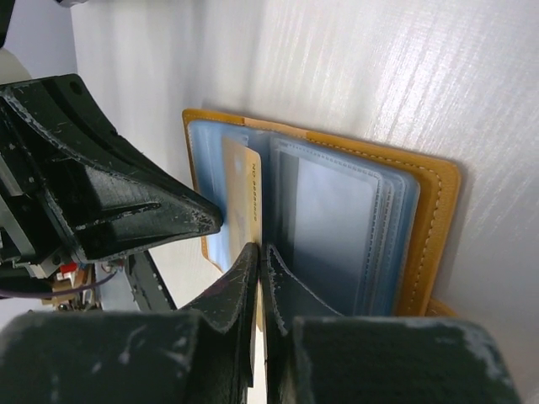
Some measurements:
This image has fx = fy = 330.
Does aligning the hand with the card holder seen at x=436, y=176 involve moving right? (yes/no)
Yes.
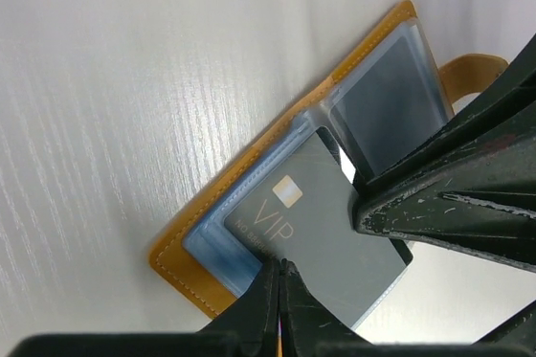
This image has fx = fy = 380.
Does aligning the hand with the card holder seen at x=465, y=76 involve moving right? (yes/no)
Yes.
